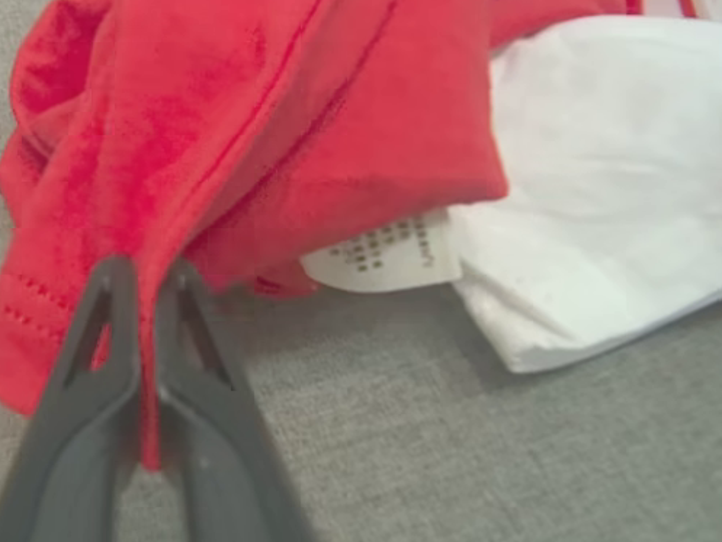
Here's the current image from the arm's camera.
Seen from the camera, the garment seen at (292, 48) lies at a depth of 11 centimeters.
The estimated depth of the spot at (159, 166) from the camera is 10 centimeters.
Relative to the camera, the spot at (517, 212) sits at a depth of 18 centimeters.
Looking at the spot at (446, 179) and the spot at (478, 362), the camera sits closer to the spot at (446, 179).
